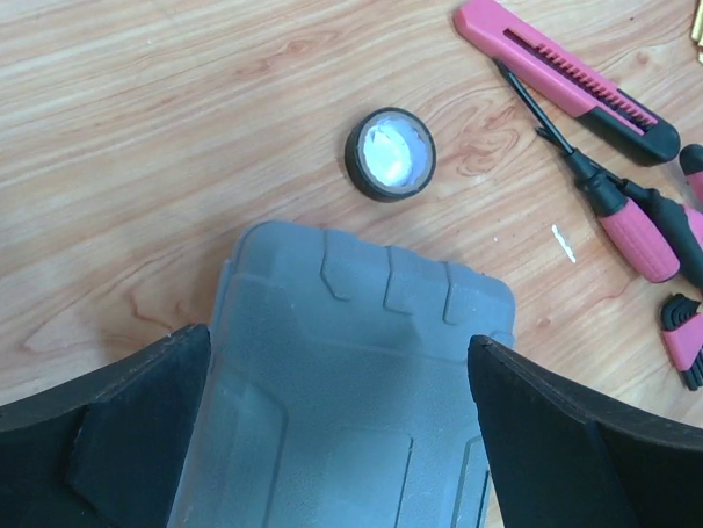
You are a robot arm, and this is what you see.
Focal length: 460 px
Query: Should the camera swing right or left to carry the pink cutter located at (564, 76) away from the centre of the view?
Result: left
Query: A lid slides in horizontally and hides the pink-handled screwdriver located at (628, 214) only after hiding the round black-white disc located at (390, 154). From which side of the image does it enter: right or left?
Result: left
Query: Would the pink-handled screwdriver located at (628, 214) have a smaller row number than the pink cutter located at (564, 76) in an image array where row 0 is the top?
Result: no
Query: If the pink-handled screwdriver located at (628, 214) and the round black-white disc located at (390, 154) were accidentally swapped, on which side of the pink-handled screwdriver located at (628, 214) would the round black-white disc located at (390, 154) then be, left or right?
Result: right
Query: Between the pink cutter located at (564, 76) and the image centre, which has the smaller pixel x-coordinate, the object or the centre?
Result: the centre
